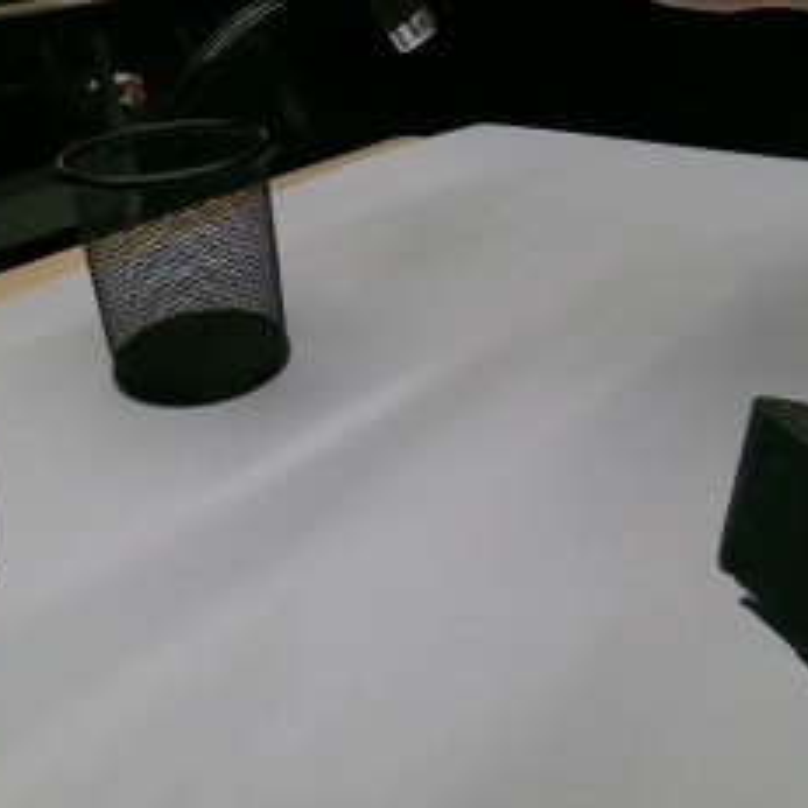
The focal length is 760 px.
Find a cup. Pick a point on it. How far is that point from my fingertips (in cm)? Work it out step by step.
Where the fingertips would meet: pixel (365, 470), depth ≈ 11.4 cm
Cup: pixel (180, 264), depth ≈ 29.5 cm
Ahead = object depth − fingertip depth = 29.5 − 11.4 = 18.1 cm
Right of the fingertips ≈ -5.7 cm
Down from the fingertips ≈ -6.8 cm
Total distance = √(ahead² + right² + down²) = √(18.1² + (-5.7)² + (-6.8)²) = 20.2 cm
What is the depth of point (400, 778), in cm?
17.9
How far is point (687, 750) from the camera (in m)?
0.179
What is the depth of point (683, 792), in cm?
17.0
